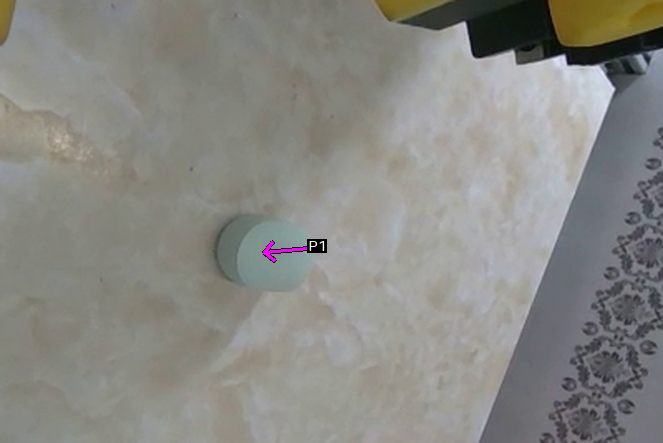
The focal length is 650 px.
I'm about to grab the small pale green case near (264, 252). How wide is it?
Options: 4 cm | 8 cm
4 cm
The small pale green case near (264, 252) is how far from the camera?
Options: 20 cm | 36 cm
36 cm
